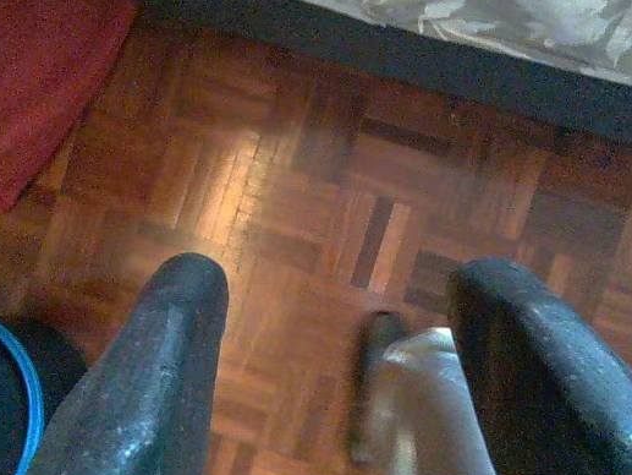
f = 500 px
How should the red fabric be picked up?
Pinch a loose fold of it gently and lift slowly so it doesn't snag.
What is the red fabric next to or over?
The wooden floor.
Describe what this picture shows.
Two dark gripper fingers point over a brown parquet floor, with red fabric at the upper left, a dark edge with shiny pale material along the top, and a blurry pale and dark object near the right finger.
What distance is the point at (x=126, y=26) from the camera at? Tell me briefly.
Around 62.5 cm.
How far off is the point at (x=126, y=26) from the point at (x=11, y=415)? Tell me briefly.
Around 48.2 cm, point to point.
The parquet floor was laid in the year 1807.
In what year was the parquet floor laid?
The parquet floor was laid in 1807.
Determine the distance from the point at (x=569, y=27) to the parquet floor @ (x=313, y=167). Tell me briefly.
~35.2 cm
